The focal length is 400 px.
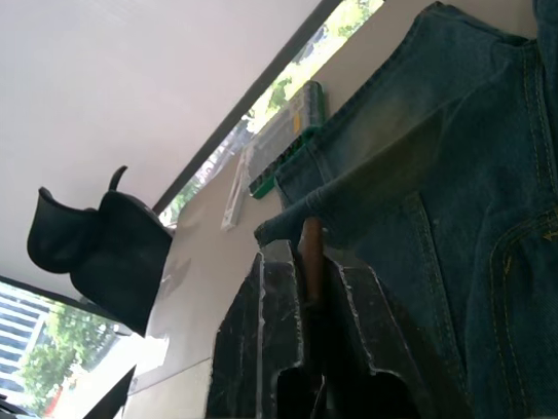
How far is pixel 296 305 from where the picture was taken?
0.218 feet

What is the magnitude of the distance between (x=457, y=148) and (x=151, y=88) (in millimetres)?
730

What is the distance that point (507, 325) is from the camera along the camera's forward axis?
201mm

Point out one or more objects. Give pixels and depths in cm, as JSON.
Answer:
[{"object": "brown strap", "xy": [310, 236], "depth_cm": 8.7}]

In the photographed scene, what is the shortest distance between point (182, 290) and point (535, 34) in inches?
23.19

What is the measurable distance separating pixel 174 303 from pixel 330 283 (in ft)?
2.148

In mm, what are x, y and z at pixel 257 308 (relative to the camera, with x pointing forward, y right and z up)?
(67, -4, -16)

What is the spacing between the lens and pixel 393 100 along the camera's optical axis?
40.1 centimetres

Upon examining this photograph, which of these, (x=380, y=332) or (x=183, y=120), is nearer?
(x=380, y=332)

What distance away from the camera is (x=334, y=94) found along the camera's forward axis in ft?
1.764

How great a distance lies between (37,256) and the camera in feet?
3.271

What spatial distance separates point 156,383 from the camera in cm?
58.6

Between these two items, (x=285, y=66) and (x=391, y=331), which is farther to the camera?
(x=285, y=66)

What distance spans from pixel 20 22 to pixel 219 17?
417mm

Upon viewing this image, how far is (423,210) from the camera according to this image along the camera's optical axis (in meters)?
0.295

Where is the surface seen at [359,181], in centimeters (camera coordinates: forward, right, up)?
(36.5, 7.3, 2.5)

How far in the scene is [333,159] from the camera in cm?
45.4

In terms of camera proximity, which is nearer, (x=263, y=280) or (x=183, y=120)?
(x=263, y=280)
